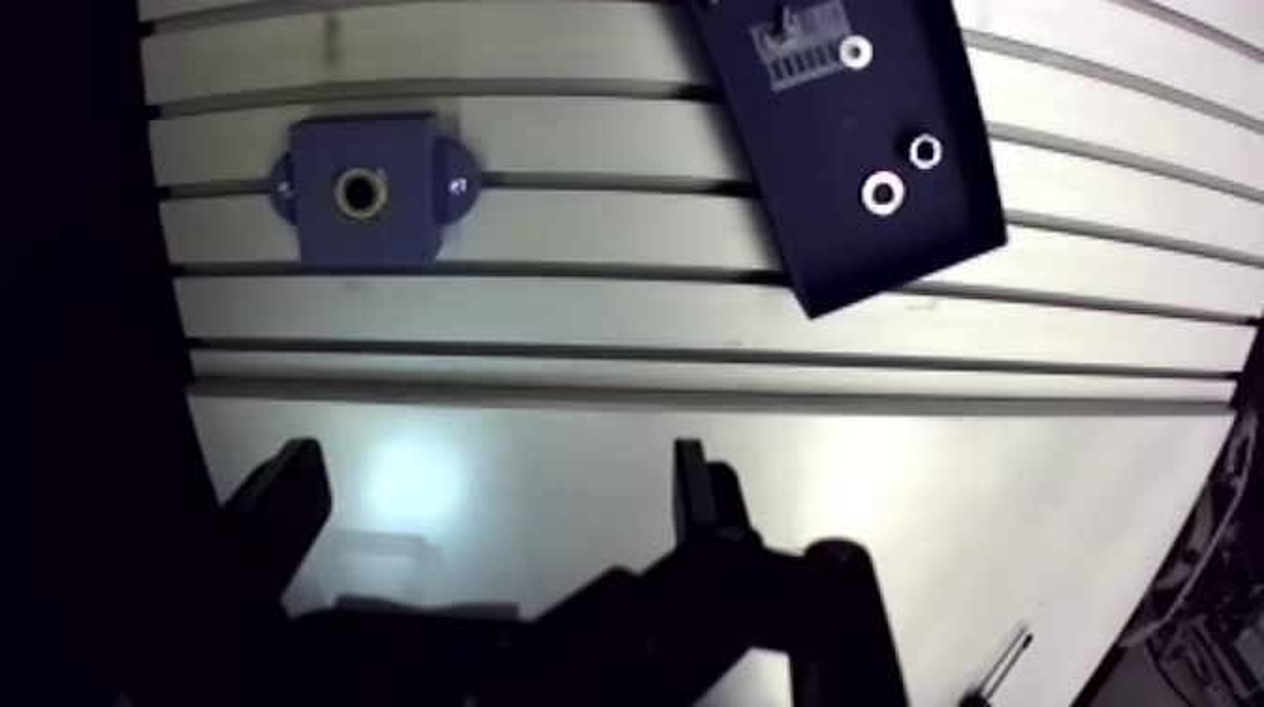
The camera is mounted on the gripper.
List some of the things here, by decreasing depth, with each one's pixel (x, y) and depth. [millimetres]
black tray: [860, 126], 346 mm
purple block: [373, 190], 341 mm
white ring: [854, 51], 325 mm

